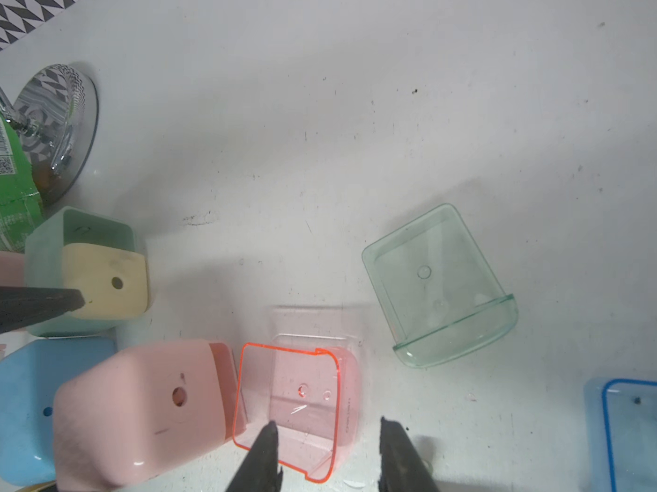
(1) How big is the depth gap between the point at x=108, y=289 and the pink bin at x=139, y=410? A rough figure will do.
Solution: 3 inches.
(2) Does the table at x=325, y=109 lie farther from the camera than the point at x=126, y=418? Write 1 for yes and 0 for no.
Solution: 1
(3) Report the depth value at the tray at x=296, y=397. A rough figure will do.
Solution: 7 inches.
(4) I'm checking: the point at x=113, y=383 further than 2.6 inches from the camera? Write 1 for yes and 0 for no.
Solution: 1
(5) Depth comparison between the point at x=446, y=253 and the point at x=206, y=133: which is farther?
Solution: The point at x=206, y=133.
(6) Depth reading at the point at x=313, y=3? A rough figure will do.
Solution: 9 inches.
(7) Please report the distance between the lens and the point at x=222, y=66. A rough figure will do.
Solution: 10 inches.
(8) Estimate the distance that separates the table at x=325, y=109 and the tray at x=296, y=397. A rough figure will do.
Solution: 7 inches.
